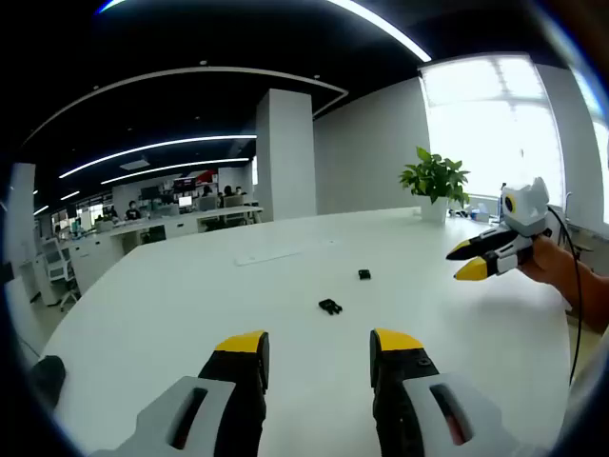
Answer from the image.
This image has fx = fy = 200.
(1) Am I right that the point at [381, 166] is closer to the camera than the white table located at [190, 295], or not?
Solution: No
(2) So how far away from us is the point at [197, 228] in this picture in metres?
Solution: In this image, the depth of the point at [197, 228] is roughly 1.971 metres.
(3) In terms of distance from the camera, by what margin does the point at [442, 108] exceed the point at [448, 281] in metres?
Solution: The front-to-back separation from the point at [448, 281] back to the point at [442, 108] is 1.433 metres.
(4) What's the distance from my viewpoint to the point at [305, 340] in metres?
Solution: From the lens, the point at [305, 340] is about 0.179 metres away.
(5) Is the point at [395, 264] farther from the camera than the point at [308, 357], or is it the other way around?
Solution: Of the point at [395, 264] and the point at [308, 357], the one sitting further away is the point at [395, 264].
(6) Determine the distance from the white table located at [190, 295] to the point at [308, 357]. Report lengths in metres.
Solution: A string stretched from the white table located at [190, 295] to the point at [308, 357] would measure 0.222 metres.
